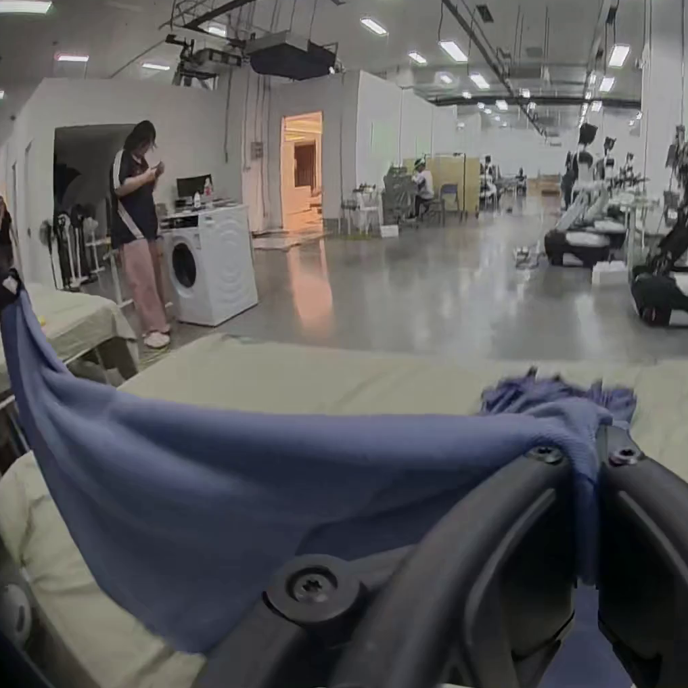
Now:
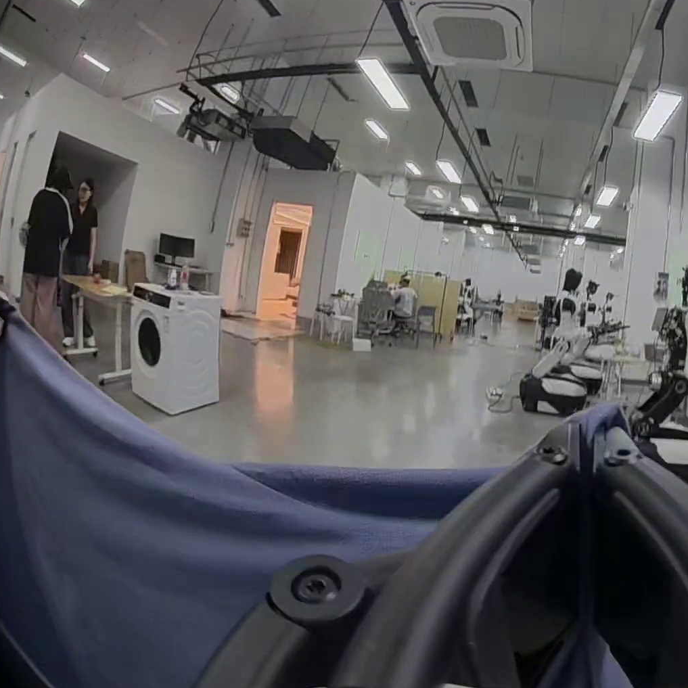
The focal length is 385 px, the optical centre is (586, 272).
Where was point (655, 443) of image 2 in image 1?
[674, 277]
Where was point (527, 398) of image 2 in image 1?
[553, 253]
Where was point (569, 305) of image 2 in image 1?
[586, 158]
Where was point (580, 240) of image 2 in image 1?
[596, 106]
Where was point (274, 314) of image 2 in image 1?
[301, 224]
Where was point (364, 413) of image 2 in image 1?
[398, 286]
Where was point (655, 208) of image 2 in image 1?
[668, 65]
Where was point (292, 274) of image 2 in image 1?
[313, 185]
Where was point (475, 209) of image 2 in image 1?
[486, 86]
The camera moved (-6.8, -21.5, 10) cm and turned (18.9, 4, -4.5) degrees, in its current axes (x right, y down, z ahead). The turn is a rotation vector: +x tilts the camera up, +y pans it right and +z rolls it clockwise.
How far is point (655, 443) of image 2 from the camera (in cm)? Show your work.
Match in image 1: (674, 277)
Lens distortion: too large to triangulate
Depth ~ 237.1 cm
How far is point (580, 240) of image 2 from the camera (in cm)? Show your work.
Match in image 1: (596, 106)
Lens distortion: too large to triangulate
Depth ~ 796.8 cm
